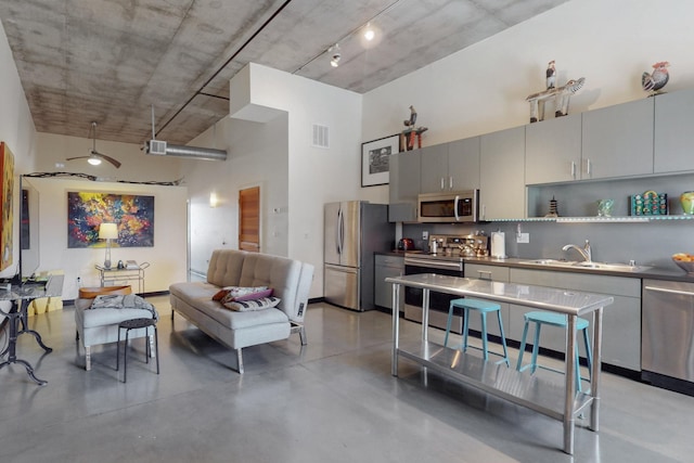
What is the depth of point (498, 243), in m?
4.480
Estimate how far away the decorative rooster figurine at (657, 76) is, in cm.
329.7
